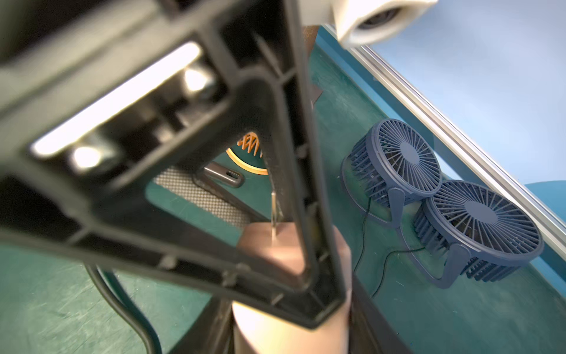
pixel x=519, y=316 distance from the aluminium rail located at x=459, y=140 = 30 centimetres
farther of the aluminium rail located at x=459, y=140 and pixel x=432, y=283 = the aluminium rail located at x=459, y=140
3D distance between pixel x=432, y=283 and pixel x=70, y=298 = 47 centimetres
